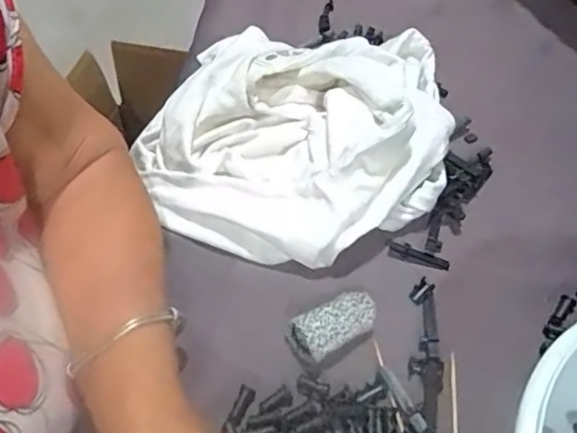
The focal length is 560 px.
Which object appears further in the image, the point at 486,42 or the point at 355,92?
the point at 486,42

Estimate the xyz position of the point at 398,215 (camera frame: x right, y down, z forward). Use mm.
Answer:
(67, -2, 343)

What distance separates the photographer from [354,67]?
1.149ft

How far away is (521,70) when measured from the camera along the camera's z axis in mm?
464

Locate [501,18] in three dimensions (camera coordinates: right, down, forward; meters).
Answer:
(0.193, -0.179, 0.485)

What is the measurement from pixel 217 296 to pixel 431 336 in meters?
0.119

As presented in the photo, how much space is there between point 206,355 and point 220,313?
25 mm

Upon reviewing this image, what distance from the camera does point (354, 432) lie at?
0.922 ft

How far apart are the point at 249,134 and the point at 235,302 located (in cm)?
10.8

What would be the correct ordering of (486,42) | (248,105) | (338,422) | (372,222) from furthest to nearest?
(486,42) → (248,105) → (372,222) → (338,422)

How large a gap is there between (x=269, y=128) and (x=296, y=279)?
0.326 feet

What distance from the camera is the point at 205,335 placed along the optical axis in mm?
311

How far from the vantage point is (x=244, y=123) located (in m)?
0.368

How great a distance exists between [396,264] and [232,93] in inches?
5.92

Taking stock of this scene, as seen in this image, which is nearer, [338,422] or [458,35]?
[338,422]

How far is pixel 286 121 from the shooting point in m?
0.370

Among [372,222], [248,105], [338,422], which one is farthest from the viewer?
[248,105]

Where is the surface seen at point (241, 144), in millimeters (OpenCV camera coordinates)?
(-30, -48, 359)

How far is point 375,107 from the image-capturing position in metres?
0.340

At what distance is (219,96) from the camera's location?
366 millimetres

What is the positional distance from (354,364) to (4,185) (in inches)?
7.62

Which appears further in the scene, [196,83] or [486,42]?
[486,42]

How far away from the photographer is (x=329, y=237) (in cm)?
31.7
